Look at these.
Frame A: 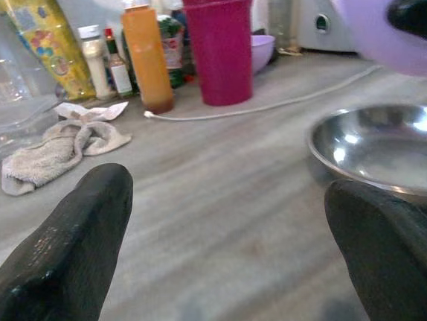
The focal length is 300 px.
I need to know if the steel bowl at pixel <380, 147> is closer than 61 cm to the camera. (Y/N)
Y.
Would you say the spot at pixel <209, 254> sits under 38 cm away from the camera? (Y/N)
Y.
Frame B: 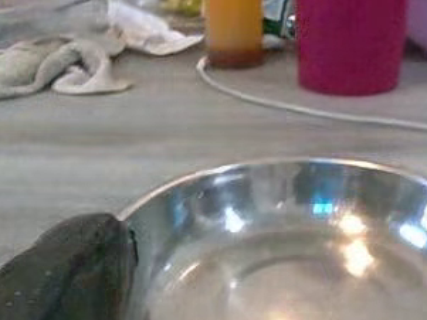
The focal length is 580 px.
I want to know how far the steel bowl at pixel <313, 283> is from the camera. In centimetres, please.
22.7
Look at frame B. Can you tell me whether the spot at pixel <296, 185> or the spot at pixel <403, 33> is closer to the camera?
spot at pixel <296, 185>
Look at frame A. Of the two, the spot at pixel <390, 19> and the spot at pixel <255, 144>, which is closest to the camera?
spot at pixel <390, 19>
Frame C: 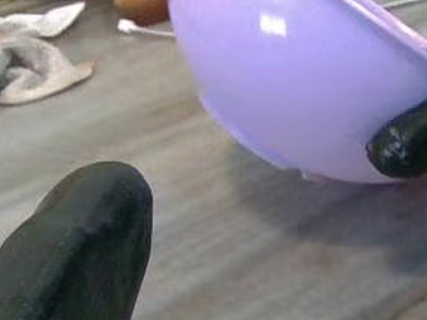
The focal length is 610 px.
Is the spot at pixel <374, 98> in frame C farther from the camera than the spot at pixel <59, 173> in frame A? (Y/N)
N.
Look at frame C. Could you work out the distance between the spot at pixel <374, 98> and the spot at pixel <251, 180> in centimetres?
11.2
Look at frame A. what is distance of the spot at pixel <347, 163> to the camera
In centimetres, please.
26.6
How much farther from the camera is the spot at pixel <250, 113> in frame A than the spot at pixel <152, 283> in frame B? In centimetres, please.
20.0
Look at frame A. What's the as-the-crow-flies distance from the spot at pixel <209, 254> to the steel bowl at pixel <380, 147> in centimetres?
19.3
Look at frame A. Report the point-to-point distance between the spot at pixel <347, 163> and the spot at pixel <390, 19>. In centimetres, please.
13.3
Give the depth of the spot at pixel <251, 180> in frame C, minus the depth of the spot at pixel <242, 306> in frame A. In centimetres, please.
10.0
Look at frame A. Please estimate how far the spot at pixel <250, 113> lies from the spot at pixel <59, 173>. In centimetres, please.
25.6
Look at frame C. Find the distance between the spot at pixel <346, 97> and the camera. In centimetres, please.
16.2
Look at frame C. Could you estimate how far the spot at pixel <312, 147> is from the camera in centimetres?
18.3
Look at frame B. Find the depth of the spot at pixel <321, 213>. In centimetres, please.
25.6
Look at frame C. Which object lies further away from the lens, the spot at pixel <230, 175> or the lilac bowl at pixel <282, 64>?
spot at pixel <230, 175>
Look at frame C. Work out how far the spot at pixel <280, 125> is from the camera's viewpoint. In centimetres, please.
18.2
